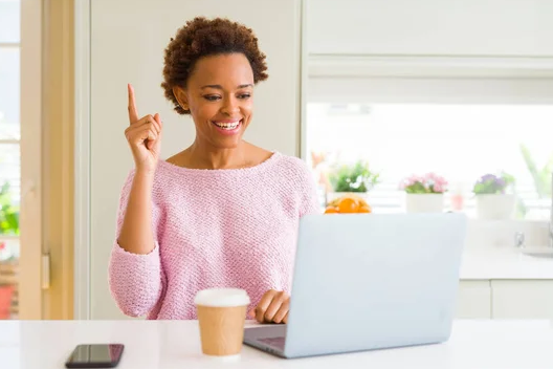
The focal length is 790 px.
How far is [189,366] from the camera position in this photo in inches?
46.3

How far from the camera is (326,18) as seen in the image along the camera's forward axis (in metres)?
3.10

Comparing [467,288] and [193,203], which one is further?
[467,288]

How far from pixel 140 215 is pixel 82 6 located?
1.42 m

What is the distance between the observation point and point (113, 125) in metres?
2.84

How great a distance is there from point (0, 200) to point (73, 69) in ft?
2.04

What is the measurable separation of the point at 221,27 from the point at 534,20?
1680mm

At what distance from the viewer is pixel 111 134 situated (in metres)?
2.83

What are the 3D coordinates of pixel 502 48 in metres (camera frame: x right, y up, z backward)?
(0.90, 0.54, -3.15)

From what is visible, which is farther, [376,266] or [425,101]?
[425,101]

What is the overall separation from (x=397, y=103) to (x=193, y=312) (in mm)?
2055

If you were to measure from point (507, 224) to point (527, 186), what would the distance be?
9.8 inches

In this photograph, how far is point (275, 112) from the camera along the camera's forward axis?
2.86m

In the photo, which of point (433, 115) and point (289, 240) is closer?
point (289, 240)

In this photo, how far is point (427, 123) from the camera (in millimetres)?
3682

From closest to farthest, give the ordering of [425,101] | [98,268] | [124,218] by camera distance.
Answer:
[124,218]
[98,268]
[425,101]

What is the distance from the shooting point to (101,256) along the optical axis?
9.31ft

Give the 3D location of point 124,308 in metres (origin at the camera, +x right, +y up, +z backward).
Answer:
(-0.34, -0.28, -1.76)

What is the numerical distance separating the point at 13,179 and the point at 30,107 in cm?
31

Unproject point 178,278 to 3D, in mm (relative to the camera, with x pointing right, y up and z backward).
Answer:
(-227, -217, -1827)

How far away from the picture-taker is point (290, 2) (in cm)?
286

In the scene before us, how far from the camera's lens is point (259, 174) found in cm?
201

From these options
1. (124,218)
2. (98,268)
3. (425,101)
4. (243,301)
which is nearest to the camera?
(243,301)
